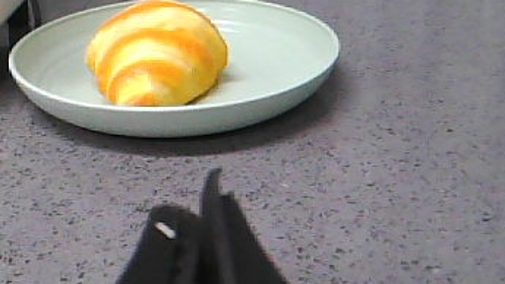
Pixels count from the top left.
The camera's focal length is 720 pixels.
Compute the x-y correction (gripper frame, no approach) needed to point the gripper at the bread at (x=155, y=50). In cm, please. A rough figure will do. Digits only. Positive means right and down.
-2, 6
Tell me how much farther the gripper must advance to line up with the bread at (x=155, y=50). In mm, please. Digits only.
273
